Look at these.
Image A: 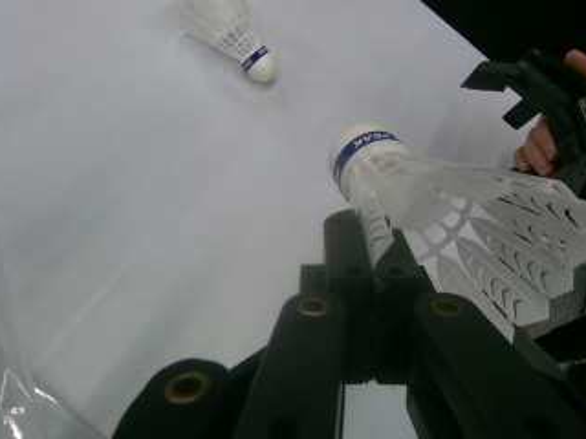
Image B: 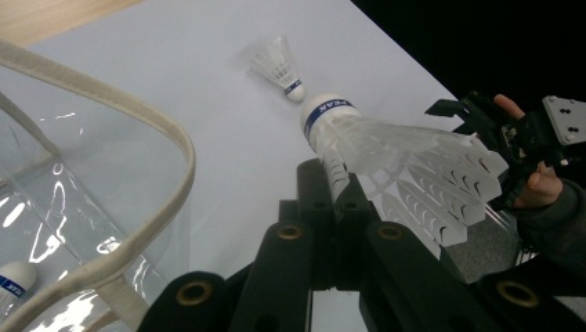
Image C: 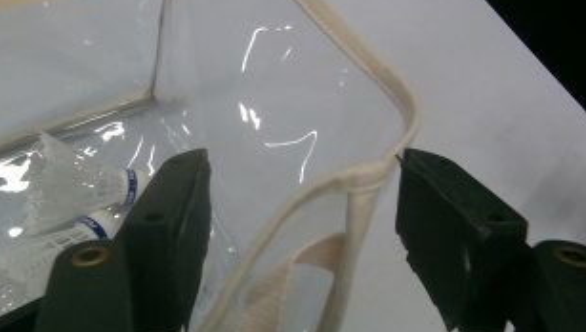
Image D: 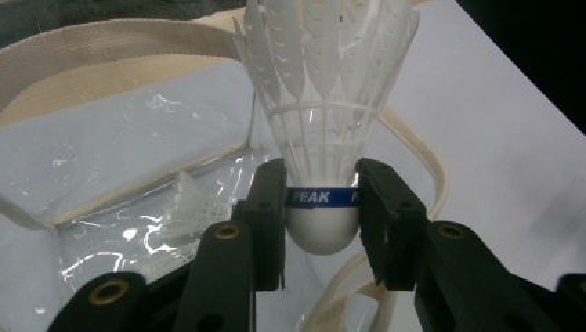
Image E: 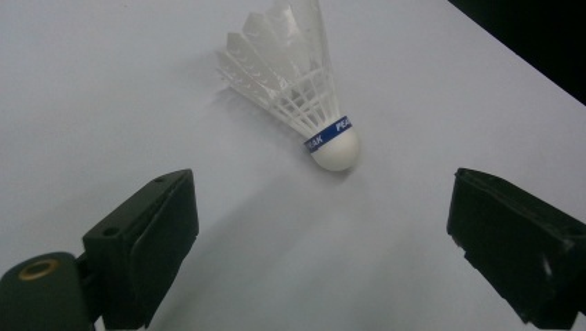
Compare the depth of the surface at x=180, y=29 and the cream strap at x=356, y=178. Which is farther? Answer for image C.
surface at x=180, y=29

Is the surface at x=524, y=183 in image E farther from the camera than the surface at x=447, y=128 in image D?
no

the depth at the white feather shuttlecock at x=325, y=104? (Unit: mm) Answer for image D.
90

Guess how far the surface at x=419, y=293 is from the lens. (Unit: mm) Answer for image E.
143

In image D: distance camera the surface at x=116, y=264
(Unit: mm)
277

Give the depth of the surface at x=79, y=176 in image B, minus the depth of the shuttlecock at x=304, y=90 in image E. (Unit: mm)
149

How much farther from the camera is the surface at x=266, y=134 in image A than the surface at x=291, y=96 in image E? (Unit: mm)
189

